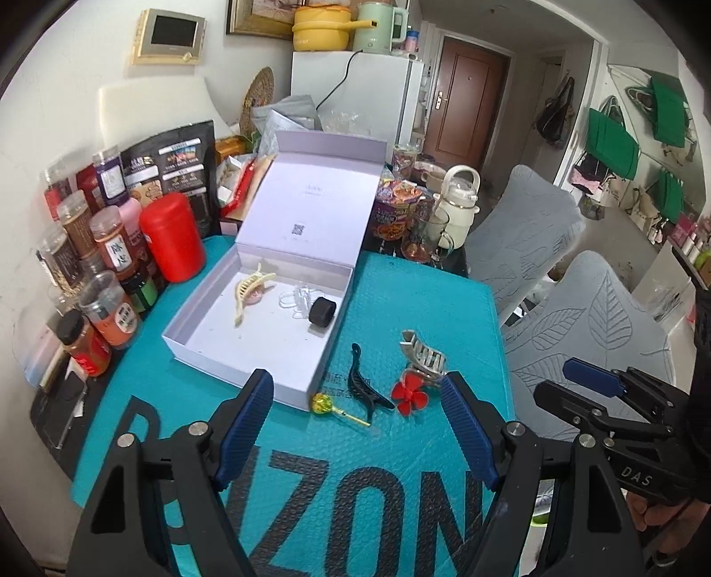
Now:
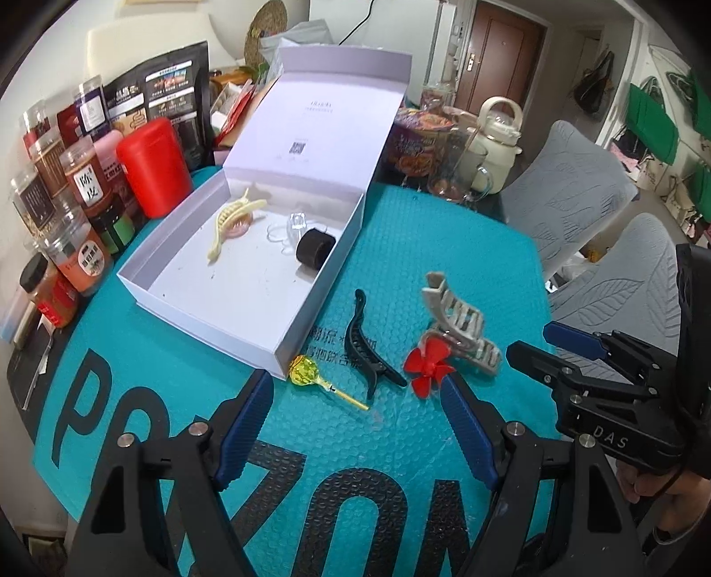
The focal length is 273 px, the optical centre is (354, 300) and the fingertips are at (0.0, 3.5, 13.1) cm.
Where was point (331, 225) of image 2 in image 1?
[330, 293]
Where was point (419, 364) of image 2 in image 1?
[401, 392]
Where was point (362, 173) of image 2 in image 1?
[351, 252]
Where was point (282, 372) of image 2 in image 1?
[307, 405]
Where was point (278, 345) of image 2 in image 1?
[308, 387]
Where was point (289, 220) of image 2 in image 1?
[295, 289]
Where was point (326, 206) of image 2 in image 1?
[324, 278]
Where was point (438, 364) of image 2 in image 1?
[414, 391]
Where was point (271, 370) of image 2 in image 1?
[299, 404]
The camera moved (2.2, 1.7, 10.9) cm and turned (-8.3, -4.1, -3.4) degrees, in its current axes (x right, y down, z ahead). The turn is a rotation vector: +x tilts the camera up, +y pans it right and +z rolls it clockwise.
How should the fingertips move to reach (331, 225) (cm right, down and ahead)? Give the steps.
In image 1: (330, 293)
Lens distortion: too large to triangulate
Depth by eye ≈ 34.9 cm
Right of the camera ≈ -3.0 cm
Down from the camera ≈ -9.8 cm
Offset = (right, down, depth) - fingertips = (-3.0, -9.8, 34.9) - (0.0, 3.5, 13.1) = (-3.0, -13.3, 21.8) cm
Would closing now pinch that exact spot? no
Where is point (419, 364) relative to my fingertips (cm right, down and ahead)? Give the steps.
In image 1: (401, 392)
Lens distortion: too large to triangulate
Depth by eye ≈ 23.9 cm
Right of the camera ≈ 5.9 cm
Down from the camera ≈ 5.8 cm
Offset = (right, down, depth) - fingertips = (5.9, 5.8, 23.9) - (0.0, 3.5, 13.1) = (5.9, 2.3, 10.8) cm
Would closing now pinch that exact spot? no
